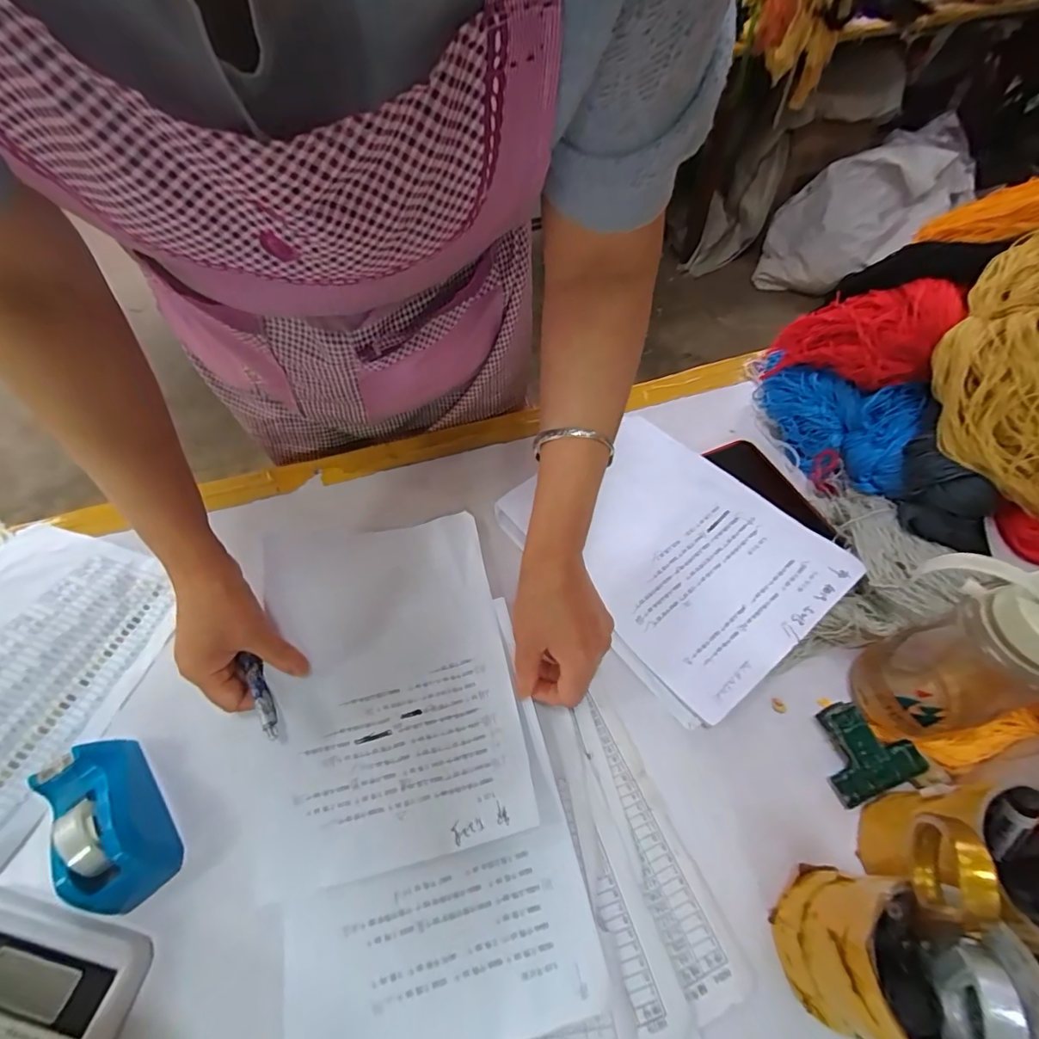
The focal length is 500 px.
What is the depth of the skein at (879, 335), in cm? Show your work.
Edges: (768, 352), (965, 317)
True size ≈ 20.6 cm
Size in the image = sqrt((965 - 768)^2 + (352 - 317)^2) = 200 px
Distance from the camera = focal length * true size / size in the image = 500 * 20.6 / 200 = 51.5 cm
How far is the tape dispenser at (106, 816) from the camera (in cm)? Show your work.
Edges: (89, 742), (130, 911)
True size ≈ 12.7 cm
Size in the image = sqrt((130 - 89)^2 + (911 - 742)^2) = 174 px
Distance from the camera = focal length * true size / size in the image = 500 * 12.7 / 174 = 36.5 cm
